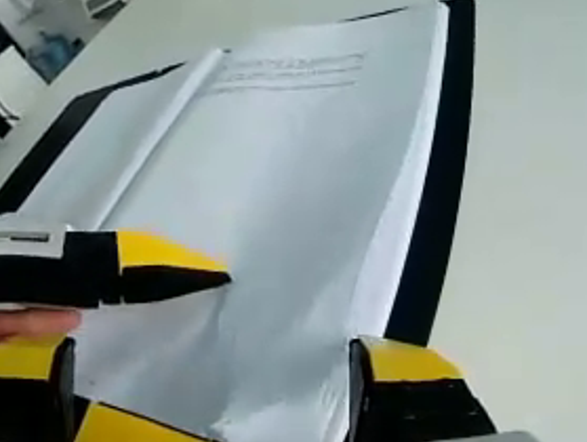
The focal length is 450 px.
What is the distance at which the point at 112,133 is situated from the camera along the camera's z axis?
1.177 ft

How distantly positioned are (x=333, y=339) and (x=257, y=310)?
35 mm

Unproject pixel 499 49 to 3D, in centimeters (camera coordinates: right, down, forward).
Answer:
(11.4, -8.4, 20.6)

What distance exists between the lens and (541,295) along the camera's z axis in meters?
0.130

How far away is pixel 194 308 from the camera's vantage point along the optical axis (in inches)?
7.12

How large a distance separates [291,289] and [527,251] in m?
0.088

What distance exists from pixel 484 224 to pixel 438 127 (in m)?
0.058

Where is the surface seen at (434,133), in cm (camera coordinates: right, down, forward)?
(6.5, -3.7, 19.3)

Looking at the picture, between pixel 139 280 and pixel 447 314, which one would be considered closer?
pixel 447 314

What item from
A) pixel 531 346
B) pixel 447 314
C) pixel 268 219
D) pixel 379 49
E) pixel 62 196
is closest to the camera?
pixel 531 346

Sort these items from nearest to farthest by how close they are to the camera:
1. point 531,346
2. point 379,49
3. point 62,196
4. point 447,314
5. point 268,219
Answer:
point 531,346 < point 447,314 < point 268,219 < point 379,49 < point 62,196

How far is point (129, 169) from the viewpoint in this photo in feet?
0.943

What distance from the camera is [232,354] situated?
0.156 m

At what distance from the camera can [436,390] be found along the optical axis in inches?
3.31

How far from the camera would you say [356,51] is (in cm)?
25.4

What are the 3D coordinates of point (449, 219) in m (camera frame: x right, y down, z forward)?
(0.060, 0.001, 0.165)

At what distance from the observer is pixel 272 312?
162 mm

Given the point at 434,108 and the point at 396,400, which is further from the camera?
the point at 434,108

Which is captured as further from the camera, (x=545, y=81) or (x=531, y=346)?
(x=545, y=81)

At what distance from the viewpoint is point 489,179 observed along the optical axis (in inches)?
6.57

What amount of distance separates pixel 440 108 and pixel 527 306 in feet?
0.352

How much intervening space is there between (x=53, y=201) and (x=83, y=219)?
0.080 metres

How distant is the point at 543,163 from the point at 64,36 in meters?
4.184
